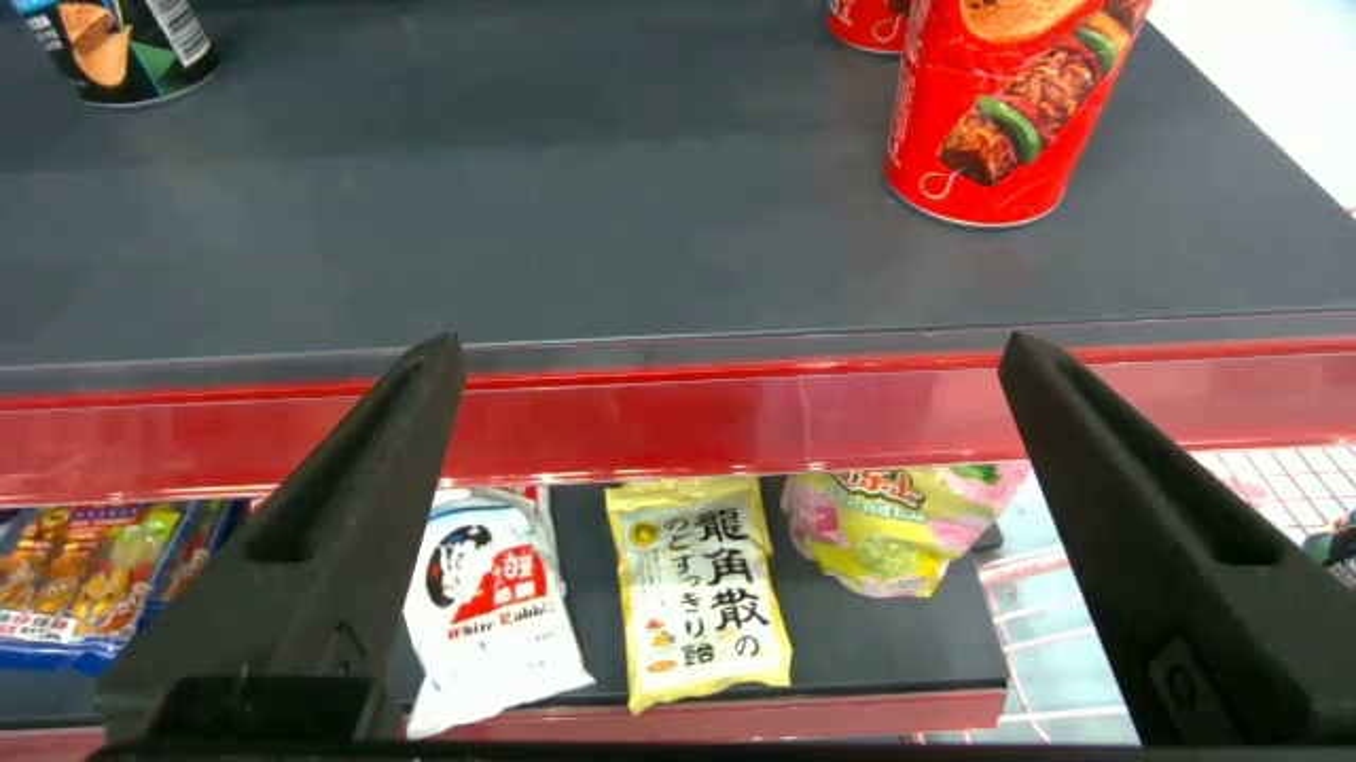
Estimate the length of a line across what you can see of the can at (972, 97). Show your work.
Real size ≈ 6.3 cm
Endpoints: (900, 85), (1096, 119)
Size in the image = √((1096 − 900)² + (119 − 85)²) = 199 px
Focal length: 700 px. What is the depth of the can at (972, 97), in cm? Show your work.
Depth = focal length × real size ÷ size in the image = 700 × 6.3 ÷ 199 = 22.2 cm
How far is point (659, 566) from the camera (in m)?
0.551
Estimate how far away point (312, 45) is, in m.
0.368
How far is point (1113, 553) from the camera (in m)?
0.089
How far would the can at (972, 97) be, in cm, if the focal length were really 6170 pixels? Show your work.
Depth = focal length × real size ÷ size in the image = 6170 × 6.3 ÷ 199 = 195.3 cm
